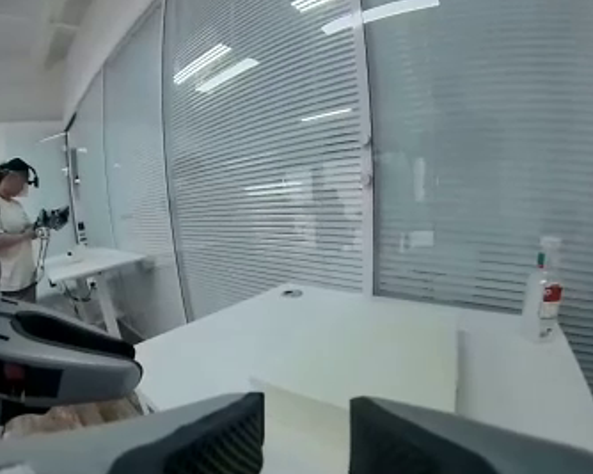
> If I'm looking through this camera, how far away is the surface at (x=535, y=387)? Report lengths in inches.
11.3 inches.
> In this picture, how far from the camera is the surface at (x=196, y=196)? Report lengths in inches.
47.4 inches.
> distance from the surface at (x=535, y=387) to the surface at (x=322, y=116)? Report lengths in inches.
32.4 inches.
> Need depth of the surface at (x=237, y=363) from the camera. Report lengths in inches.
17.4 inches.
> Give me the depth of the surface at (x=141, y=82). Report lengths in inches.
56.8 inches.
